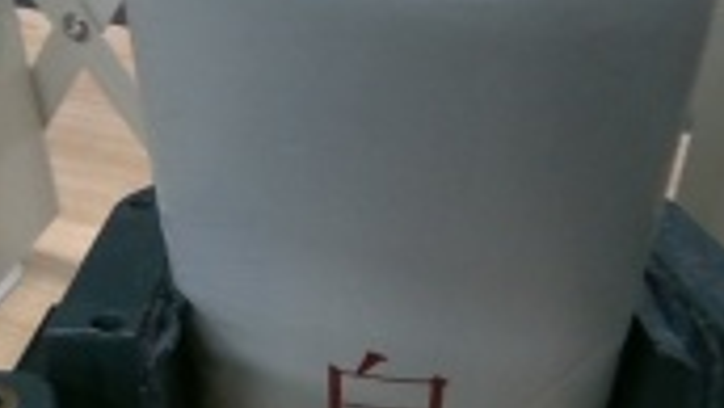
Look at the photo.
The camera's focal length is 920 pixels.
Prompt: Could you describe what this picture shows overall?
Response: A large, smooth, pale grey object fills most of the view, with part of a dark red printed mark at the bottom edge. Dark gripper parts sit on either side of it. Behind them are pale panels and a light brown surface that looks like wood.

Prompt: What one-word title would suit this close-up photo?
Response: Grip

Prompt: depth of the point at [410, 166]
Answer in a sentence.
Response: The point at [410, 166] has a depth from the camera of 5.9 cm.

Prompt: Tell me which of pixel [44, 199] and pixel [561, 334] sits nearer to the lens. Answer in a sentence.
Response: Between pixel [561, 334] and pixel [44, 199], the nearer to the camera turns out to be pixel [561, 334].

Prompt: how far away is pixel [578, 241] from the camera in this shot
Answer in a sentence.
Response: Pixel [578, 241] appears at a camera distance of 6.6 cm.

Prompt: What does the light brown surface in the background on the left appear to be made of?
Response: Wood, or something wood-like

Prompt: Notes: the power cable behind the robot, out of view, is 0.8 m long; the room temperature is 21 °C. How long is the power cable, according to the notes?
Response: 0.8 m

Prompt: How far does pixel [237, 225] lie from the point of view of this shot? Answer in a sentence.
Response: The estimated depth of pixel [237, 225] from the camera is 6.7 cm.

